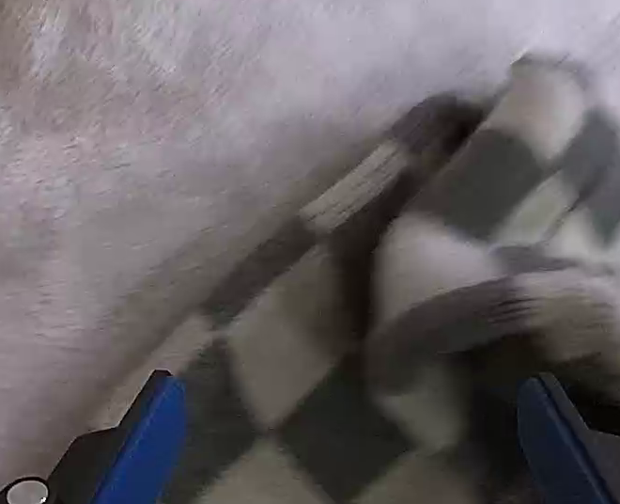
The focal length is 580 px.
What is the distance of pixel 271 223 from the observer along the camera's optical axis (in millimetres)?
248

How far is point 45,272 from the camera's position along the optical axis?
20.1 centimetres

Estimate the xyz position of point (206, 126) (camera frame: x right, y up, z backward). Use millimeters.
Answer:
(-44, 53, -239)

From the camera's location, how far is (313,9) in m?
0.273

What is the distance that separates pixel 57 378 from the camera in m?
0.198

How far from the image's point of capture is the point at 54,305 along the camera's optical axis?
0.201 meters

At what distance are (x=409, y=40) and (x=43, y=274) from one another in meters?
0.222

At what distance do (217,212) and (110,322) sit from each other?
0.064 m

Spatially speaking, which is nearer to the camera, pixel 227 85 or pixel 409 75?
pixel 227 85

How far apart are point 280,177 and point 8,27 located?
0.136 m

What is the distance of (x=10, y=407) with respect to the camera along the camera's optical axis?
18.8 centimetres

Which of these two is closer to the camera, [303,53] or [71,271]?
[71,271]

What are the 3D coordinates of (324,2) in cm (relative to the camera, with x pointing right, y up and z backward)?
(0.6, 12.7, -27.7)

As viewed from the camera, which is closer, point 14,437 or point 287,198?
point 14,437

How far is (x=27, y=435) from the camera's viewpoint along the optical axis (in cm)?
18.8

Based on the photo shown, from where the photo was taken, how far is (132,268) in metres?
0.217

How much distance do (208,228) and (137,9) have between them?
10.1 centimetres

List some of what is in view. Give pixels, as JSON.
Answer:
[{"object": "grey-and-white checkered garment", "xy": [352, 472]}]
